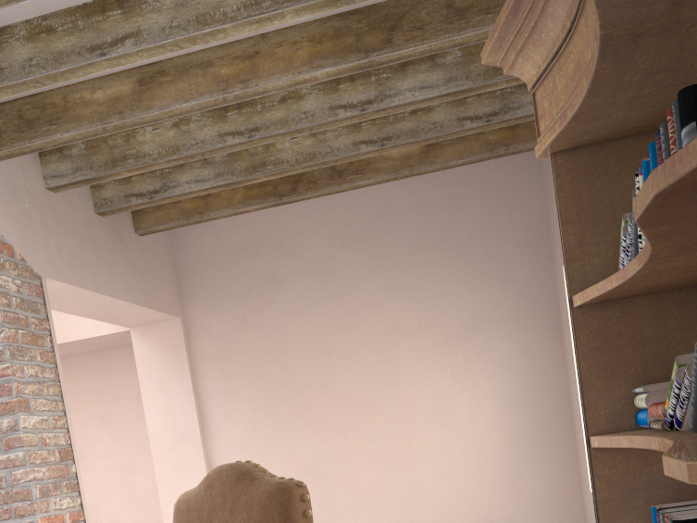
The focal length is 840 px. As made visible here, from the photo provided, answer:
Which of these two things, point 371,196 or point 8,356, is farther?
point 371,196

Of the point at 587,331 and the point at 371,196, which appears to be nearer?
the point at 587,331

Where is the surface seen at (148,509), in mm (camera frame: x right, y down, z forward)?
(-1632, 1944, 6557)

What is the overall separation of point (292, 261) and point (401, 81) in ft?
6.59

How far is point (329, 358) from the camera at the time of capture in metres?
5.82

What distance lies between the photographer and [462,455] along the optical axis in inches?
218

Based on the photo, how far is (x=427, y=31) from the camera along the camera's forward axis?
12.1 feet

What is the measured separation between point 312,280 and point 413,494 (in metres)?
1.61

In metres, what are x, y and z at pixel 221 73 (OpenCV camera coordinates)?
(-0.52, -0.73, 3.80)

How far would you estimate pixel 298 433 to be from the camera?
5.76 meters

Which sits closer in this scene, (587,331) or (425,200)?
(587,331)

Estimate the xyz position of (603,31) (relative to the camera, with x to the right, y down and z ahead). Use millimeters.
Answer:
(346, -297, 1297)

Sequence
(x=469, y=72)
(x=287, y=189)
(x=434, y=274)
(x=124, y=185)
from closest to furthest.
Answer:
(x=469, y=72)
(x=124, y=185)
(x=287, y=189)
(x=434, y=274)

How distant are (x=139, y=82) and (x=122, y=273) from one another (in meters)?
1.59

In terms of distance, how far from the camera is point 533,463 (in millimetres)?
5458

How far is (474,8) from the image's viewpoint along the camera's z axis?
366 cm

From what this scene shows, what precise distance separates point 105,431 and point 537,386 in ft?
11.4

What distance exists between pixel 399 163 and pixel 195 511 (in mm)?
3648

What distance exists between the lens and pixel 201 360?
5.97 metres

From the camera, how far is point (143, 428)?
21.9 ft

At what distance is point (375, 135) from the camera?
4.77 m

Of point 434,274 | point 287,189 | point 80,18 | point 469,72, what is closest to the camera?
point 80,18

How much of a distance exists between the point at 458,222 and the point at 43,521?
3342 mm
